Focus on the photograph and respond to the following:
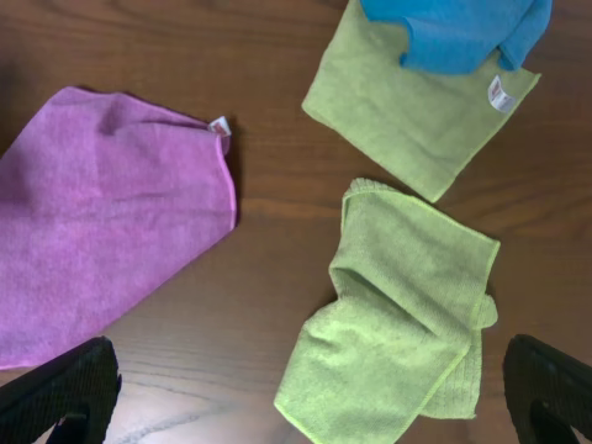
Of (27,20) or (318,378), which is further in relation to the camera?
(27,20)

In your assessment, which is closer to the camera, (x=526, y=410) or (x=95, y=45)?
(x=526, y=410)

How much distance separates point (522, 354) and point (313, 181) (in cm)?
33.4

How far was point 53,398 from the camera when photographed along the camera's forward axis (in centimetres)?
7.3

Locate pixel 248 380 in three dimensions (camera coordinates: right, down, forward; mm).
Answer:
(-45, 151, 382)

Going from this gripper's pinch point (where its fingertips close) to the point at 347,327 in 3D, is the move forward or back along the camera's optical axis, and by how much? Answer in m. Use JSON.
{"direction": "forward", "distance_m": 0.261}

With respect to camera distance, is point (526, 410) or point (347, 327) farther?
point (347, 327)

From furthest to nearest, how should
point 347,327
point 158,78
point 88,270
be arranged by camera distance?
point 158,78, point 88,270, point 347,327

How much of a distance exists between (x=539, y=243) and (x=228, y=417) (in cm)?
34.7

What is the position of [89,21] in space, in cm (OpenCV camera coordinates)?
(-23.3, -22.7, 45.2)

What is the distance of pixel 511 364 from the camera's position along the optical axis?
92mm

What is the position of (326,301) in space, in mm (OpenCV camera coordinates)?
(30, 78, 391)

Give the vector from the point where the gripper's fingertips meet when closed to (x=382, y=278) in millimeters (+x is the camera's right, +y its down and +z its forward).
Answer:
(76, 15, 260)

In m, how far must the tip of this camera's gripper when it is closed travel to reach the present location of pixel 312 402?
0.30

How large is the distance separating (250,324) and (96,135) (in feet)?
0.80

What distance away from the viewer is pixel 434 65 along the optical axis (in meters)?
0.40

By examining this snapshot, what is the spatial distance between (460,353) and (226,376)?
0.22 meters

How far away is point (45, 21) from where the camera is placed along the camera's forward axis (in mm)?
455

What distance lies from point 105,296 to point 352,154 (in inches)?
11.17

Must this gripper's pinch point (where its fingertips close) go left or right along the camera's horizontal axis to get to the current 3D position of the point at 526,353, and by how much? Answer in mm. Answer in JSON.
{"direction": "right", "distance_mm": 48}

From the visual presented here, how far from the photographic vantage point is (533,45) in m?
0.41

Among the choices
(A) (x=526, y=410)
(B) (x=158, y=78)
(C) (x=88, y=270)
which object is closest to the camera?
(A) (x=526, y=410)

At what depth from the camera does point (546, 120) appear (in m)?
0.41

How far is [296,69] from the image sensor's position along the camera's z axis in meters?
0.43

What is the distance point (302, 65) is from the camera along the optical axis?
1.422 ft

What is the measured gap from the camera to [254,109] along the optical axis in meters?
0.43

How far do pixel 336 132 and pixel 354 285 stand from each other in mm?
164
